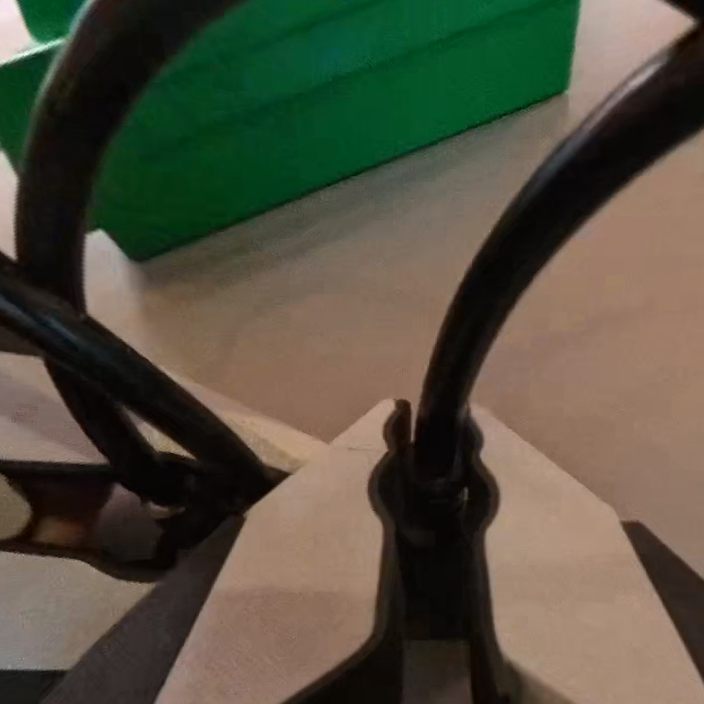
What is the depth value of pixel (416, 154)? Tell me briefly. Approximately 13.8 inches.
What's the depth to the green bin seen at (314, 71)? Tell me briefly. That's 11.9 inches.
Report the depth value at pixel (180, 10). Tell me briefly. 3.0 inches or so.
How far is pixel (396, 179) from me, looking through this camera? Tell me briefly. About 13.4 inches.
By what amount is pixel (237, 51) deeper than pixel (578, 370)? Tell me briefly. 2.5 inches, approximately.
